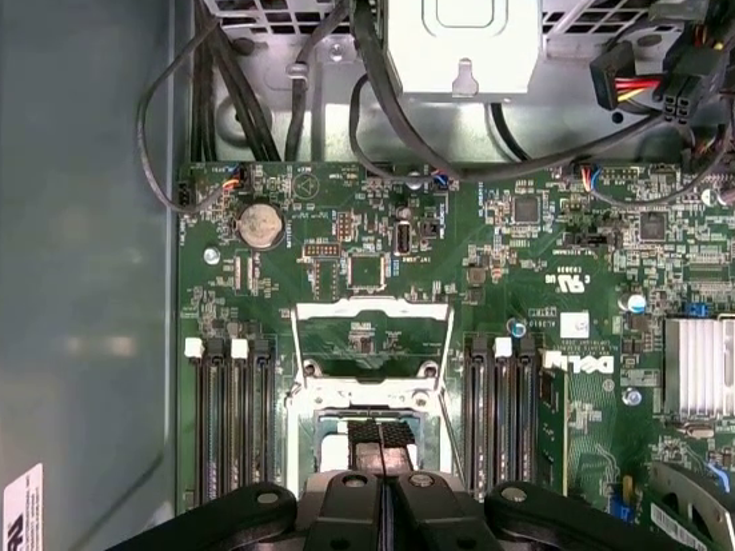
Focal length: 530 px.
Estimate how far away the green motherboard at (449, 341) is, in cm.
24.6
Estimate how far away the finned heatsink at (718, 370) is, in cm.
23.1
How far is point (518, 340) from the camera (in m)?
0.23
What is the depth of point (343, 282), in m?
0.25
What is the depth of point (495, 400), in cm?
24.0
